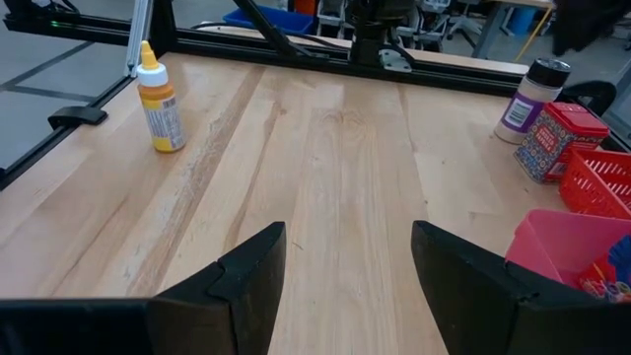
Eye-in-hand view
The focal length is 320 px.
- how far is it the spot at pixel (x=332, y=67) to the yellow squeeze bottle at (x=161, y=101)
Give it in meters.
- They're about 0.331m apart.
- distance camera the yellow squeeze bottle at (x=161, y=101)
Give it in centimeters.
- 32.5cm from the camera.
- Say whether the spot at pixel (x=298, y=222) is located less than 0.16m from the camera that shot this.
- No
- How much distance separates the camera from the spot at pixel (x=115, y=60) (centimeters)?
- Its depth is about 237.9cm.
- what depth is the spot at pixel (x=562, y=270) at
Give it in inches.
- About 11.1in.
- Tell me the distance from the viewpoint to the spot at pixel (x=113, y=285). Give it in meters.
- It's about 0.245m away.
